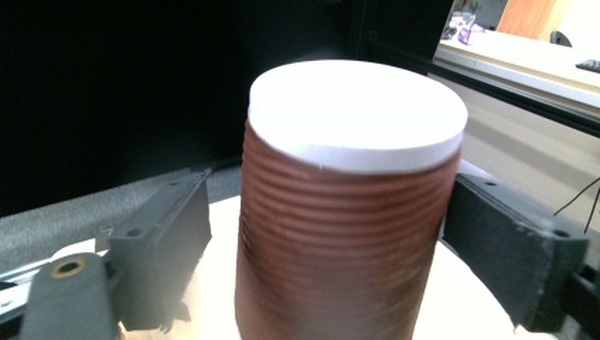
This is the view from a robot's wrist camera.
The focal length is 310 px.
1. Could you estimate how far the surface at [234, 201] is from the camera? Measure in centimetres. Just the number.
61.6
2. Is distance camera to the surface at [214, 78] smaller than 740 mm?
No
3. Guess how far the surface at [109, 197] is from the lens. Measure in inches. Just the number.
60.9
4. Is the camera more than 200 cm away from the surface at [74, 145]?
No
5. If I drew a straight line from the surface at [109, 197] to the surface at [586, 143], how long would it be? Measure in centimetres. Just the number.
206.9
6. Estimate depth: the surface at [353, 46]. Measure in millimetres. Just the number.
1387
